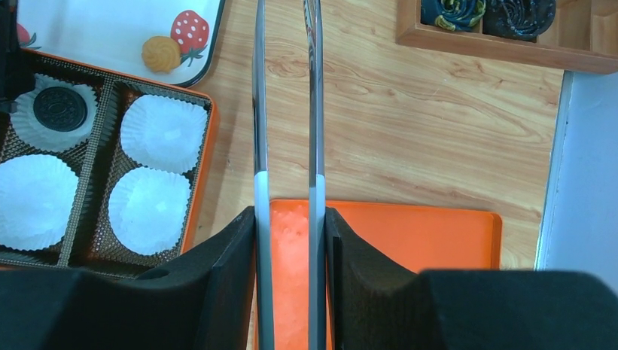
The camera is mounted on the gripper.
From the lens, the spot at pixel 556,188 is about 52.2 cm away.
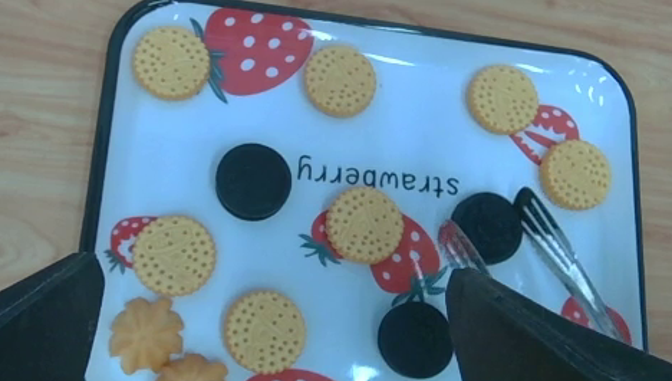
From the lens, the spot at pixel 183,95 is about 38.0 cm away.
